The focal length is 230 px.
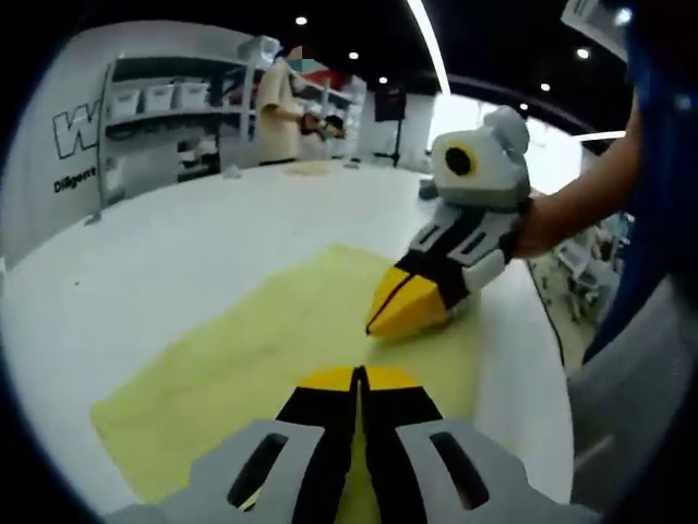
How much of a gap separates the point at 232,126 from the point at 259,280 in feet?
10.121

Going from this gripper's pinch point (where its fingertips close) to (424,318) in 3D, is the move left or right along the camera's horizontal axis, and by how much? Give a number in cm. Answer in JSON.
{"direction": "right", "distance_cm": 4.7}

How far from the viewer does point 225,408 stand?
10.9cm

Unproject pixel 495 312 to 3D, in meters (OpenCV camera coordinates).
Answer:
(0.168, 0.060, 0.236)

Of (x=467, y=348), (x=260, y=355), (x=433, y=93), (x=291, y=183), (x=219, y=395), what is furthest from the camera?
(x=433, y=93)

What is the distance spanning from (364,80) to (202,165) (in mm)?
4220

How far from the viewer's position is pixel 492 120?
134mm

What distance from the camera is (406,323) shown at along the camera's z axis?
0.455ft

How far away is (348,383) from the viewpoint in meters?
0.088

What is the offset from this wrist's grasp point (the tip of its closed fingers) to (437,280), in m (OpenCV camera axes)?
(0.055, -0.039, 0.014)

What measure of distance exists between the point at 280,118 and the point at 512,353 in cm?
151.6

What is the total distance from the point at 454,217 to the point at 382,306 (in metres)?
0.099

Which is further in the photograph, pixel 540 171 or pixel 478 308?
pixel 540 171

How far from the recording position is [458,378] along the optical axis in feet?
0.498

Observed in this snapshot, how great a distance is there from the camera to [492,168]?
0.136 m

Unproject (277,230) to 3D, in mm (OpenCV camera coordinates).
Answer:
(-129, -53, 375)

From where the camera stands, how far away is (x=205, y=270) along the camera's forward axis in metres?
0.245

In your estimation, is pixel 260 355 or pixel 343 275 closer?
pixel 260 355

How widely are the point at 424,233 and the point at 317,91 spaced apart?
3797 mm

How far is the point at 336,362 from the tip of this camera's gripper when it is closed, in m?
0.045

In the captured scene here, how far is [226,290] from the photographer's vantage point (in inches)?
8.59

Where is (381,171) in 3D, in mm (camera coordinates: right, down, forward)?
(160, -537, 1305)

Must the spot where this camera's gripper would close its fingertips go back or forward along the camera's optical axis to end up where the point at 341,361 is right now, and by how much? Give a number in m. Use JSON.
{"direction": "forward", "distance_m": 0.038}

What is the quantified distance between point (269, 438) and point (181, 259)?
30.5 centimetres

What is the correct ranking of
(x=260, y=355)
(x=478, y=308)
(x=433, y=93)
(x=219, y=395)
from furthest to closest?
(x=433, y=93) > (x=478, y=308) > (x=260, y=355) > (x=219, y=395)

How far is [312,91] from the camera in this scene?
2775mm

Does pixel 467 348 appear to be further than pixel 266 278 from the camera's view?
No
